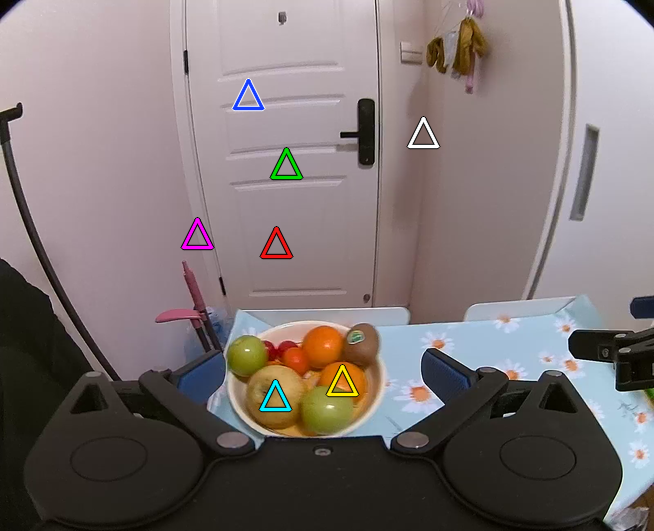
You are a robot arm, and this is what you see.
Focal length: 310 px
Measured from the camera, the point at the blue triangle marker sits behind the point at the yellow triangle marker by 67 cm.
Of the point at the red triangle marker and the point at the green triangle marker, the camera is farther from the point at the red triangle marker.
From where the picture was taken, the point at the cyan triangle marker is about 31 cm away.
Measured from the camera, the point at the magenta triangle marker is 133 cm away.
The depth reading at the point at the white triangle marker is 109 cm.
